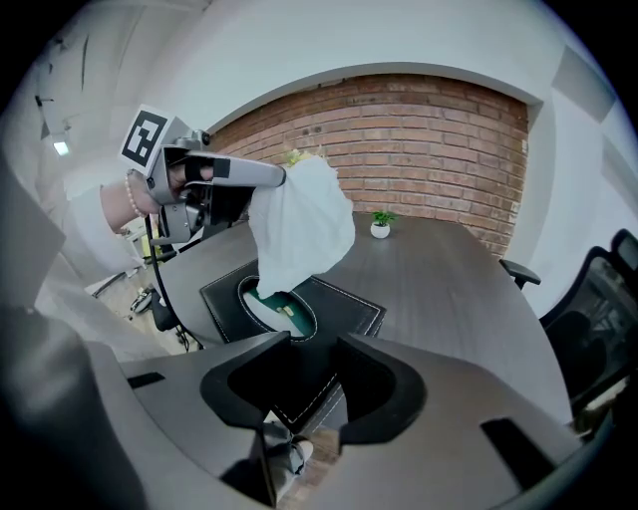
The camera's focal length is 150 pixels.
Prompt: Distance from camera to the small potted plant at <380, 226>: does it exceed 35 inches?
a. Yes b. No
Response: b.

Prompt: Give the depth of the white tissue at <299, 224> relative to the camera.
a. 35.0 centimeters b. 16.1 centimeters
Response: b.

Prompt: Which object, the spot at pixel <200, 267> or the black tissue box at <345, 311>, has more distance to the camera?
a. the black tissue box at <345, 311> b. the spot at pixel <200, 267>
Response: b.

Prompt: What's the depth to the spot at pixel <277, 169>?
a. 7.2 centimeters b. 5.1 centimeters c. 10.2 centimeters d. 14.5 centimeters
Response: d.

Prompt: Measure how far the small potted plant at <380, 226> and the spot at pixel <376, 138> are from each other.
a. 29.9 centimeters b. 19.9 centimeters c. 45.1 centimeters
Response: c.

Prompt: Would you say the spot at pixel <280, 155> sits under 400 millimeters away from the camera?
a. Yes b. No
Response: b.

